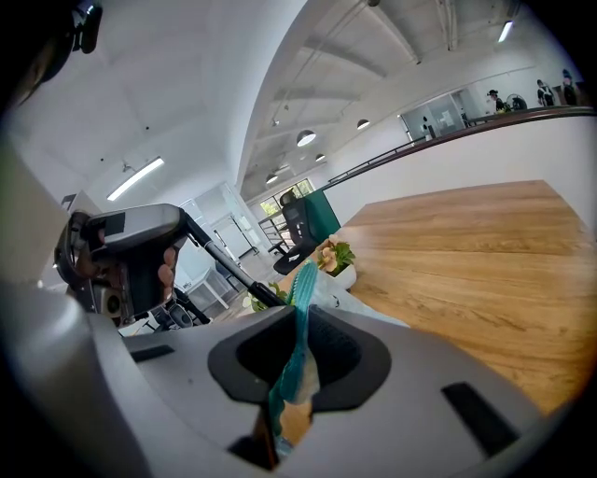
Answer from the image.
| point x=379, y=256 camera depth | 1.4 ft |
| farther one between point x=372, y=131 and point x=236, y=199 | Point x=372, y=131 |
| range point x=405, y=140 to point x=236, y=199 | 19.2 ft |
| point x=405, y=140 distance to camera | 12.3 ft |
| front-most of point x=232, y=186, point x=388, y=219 | Point x=388, y=219 |
| point x=399, y=169 camera distance | 2.0 ft |
| spatial distance point x=388, y=219 to point x=372, y=131 | 19.7 ft |
